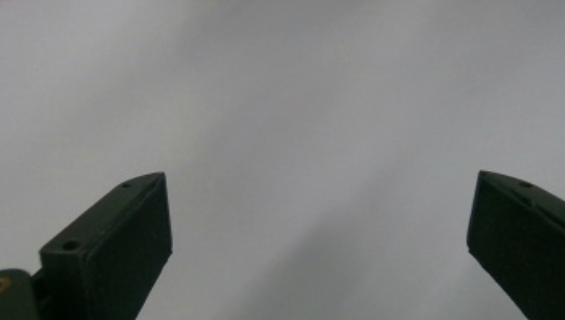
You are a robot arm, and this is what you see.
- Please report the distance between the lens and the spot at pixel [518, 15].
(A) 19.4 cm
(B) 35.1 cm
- (A)
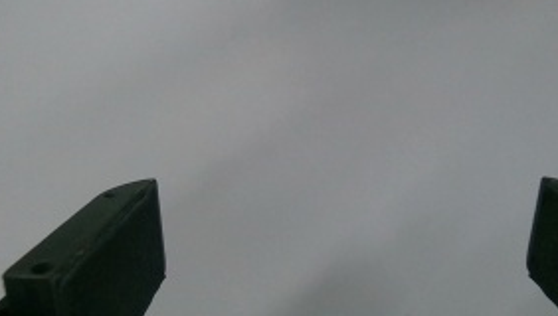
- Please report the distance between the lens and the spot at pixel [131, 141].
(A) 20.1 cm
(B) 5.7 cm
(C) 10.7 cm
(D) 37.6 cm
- (A)
